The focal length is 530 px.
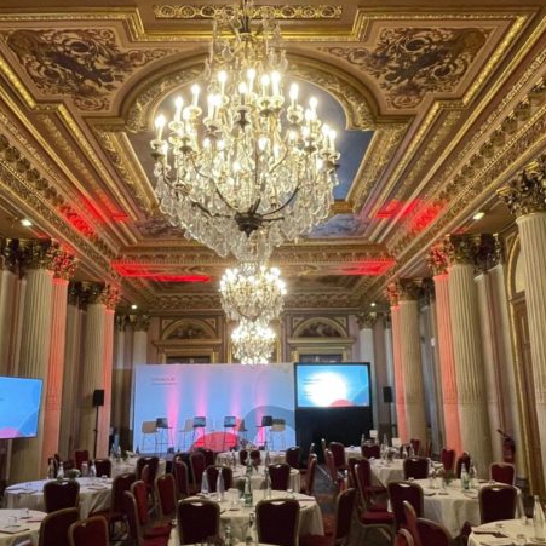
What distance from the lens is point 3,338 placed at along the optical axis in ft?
28.6

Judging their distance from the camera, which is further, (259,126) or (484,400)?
(484,400)

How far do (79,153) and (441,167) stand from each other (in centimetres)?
532

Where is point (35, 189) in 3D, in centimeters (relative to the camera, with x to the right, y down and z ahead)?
(-348, -122, 778)

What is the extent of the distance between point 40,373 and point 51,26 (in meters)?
5.44

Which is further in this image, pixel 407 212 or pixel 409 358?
pixel 409 358

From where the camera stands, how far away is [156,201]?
943 cm

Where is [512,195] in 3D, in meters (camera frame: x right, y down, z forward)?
(3.10, -1.00, 6.96)

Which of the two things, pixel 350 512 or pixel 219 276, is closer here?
pixel 350 512

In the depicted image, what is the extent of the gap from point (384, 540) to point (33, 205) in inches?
266

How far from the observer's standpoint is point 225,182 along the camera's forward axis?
4271mm

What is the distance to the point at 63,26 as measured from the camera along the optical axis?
16.3ft

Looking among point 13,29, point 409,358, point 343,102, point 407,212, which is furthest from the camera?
point 409,358

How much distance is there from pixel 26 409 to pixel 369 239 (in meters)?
7.58

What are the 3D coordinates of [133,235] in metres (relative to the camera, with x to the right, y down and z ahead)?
(-2.92, -0.78, 11.14)

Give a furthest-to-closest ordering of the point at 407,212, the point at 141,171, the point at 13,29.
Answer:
1. the point at 407,212
2. the point at 141,171
3. the point at 13,29

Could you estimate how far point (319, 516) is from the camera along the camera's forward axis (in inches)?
215

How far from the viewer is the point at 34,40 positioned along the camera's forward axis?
5.21 m

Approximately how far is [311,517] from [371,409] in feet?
35.2

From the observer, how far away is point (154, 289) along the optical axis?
15.7 meters

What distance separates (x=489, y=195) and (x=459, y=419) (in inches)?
149

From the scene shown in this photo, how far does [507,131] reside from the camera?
6.70 meters

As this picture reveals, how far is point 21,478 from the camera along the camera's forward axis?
7.97 metres
